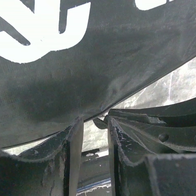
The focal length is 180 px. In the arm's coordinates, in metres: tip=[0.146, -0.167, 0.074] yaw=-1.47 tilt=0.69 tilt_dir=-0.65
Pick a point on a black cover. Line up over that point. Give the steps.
Black cover: pixel (52, 61)
Spot straight below the gripper: (78, 103)
Error right in the image ≈ -0.023 m
Error up in the image ≈ 0.045 m
Image right, in the arm's axes = (cos(yaw), sin(yaw)) = (cos(-1.47), sin(-1.47)) = (0.101, -0.995)
Image up, in the arm's axes = (-sin(yaw), cos(yaw)) = (0.995, 0.101)
Move = error right * image right + error up * image up = -0.023 * (0.101, -0.995) + 0.045 * (0.995, 0.101) = (0.042, 0.027) m
Target = tip + move = (0.146, -0.167) + (0.042, 0.027) = (0.188, -0.140) m
Distance to move = sqrt(0.042^2 + 0.027^2) = 0.050 m
Lined up before moving (within 0.02 m)? 0.050 >= 0.02, so no
